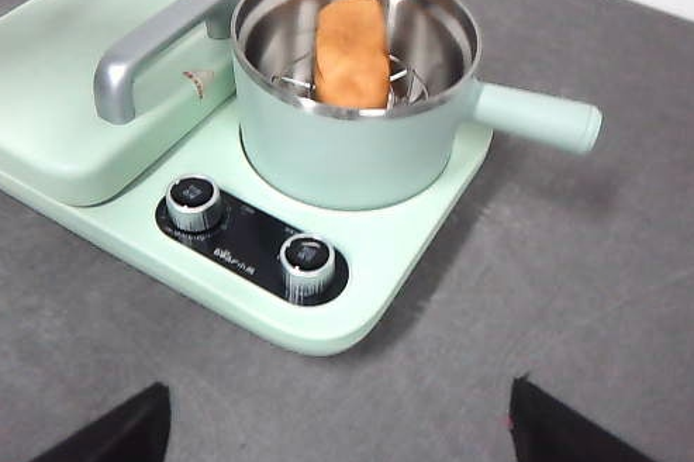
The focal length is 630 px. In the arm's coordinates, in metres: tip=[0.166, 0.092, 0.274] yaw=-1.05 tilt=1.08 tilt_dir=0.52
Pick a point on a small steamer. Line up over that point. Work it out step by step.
Small steamer: at (408, 86)
Going straight down, the gripper lands: below the picture
Offset right in the picture ~ 0.052 m
Offset up in the picture ~ 0.323 m
Picture right, in the arm's axes = (cos(yaw), sin(yaw)) = (cos(-1.05), sin(-1.05)) = (0.498, -0.867)
Picture up, in the arm's axes = (-sin(yaw), cos(yaw)) = (0.867, 0.498)
Move = offset right * picture right + offset up * picture up = 0.052 * (0.498, -0.867) + 0.323 * (0.867, 0.498) = (0.306, 0.116) m
Goal = tip + move = (0.166, 0.092) + (0.306, 0.116) = (0.472, 0.208) m
Length of the move = sqrt(0.306**2 + 0.116**2) = 0.327 m
Lined up to begin with (within 0.02 m)? 0.327 >= 0.02, so no
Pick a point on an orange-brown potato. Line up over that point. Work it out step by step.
Orange-brown potato: at (351, 51)
Going straight down, the gripper lands: below the picture
Offset right in the picture ~ 0.009 m
Offset up in the picture ~ 0.290 m
Picture right, in the arm's axes = (cos(yaw), sin(yaw)) = (cos(-1.05), sin(-1.05)) = (0.498, -0.867)
Picture up, in the arm's axes = (-sin(yaw), cos(yaw)) = (0.867, 0.498)
Move = offset right * picture right + offset up * picture up = 0.009 * (0.498, -0.867) + 0.290 * (0.867, 0.498) = (0.256, 0.137) m
Goal = tip + move = (0.166, 0.092) + (0.256, 0.137) = (0.422, 0.229) m
Length of the move = sqrt(0.256**2 + 0.137**2) = 0.290 m
Lined up to begin with (within 0.02 m)? 0.290 >= 0.02, so no
